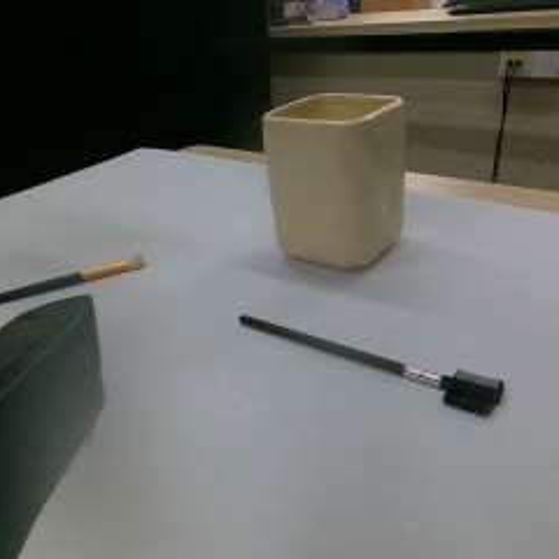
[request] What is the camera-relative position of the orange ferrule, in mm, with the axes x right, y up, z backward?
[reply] -151, 5, -400
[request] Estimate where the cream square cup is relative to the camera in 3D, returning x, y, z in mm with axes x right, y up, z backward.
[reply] 26, 64, -330
